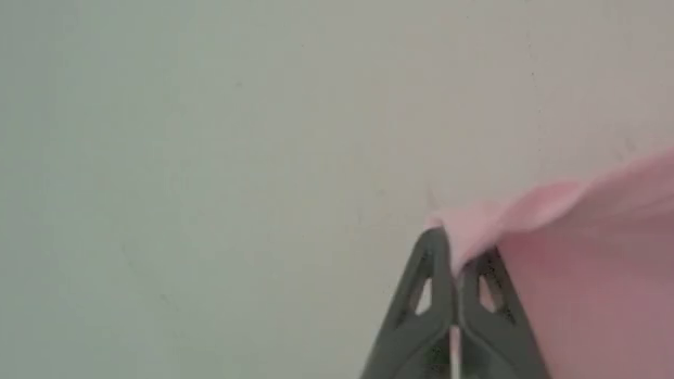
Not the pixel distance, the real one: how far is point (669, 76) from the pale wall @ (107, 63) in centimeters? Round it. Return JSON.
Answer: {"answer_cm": 23}
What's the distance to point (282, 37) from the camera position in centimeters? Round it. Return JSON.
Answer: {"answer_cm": 21}
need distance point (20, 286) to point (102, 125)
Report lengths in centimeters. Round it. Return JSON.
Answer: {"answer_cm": 7}
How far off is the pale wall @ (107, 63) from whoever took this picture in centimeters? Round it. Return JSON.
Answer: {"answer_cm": 21}
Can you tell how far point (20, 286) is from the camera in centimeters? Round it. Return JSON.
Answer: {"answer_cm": 24}
